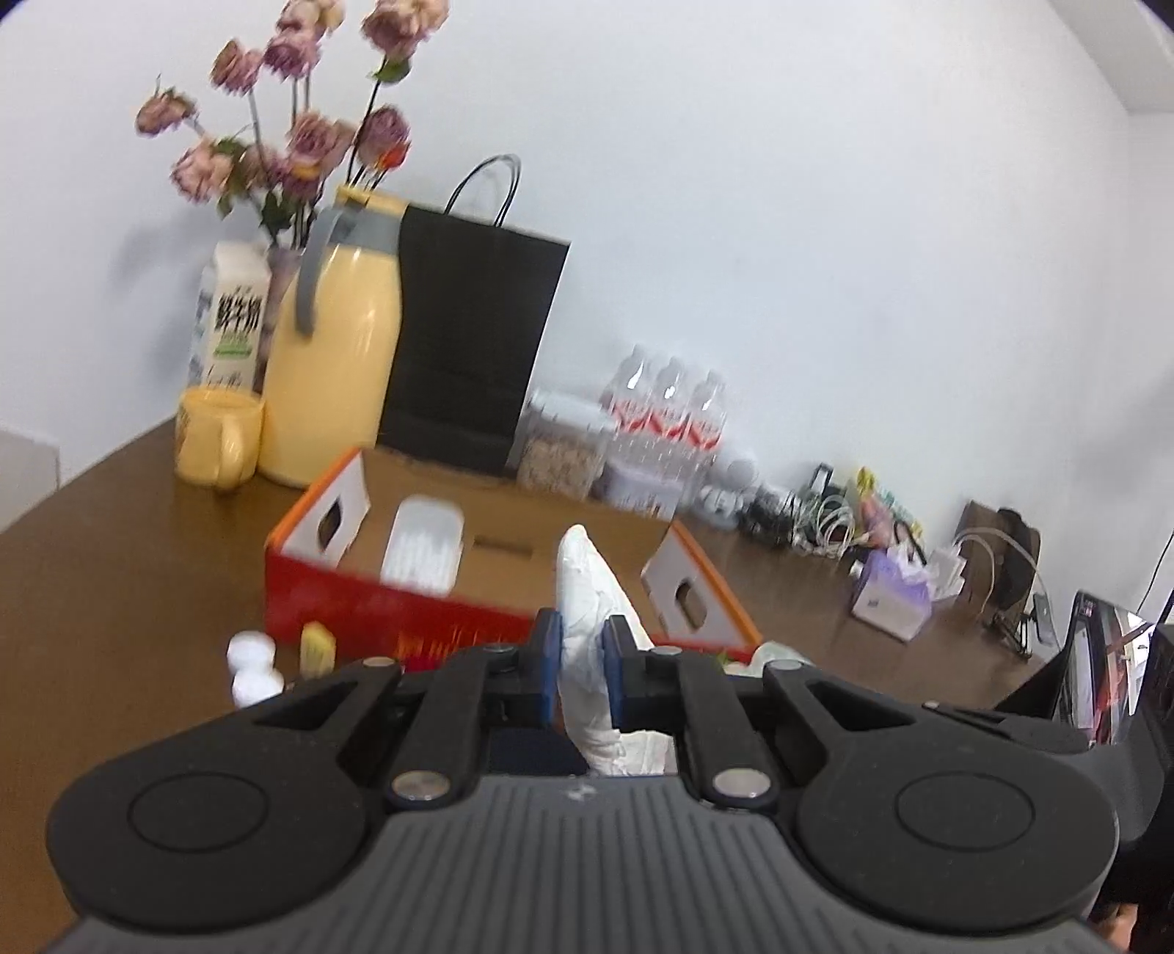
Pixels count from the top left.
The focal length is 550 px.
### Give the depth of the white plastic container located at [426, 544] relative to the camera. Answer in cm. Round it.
I'd estimate 32 cm.

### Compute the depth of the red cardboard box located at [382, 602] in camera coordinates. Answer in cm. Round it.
It's about 30 cm away.

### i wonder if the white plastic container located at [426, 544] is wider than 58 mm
no

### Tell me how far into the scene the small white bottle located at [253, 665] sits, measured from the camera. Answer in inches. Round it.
Approximately 10 in.

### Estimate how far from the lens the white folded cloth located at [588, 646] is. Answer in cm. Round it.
It's about 15 cm away.

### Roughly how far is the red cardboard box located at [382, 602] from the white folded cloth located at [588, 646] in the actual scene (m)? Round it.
Close to 0.19 m.

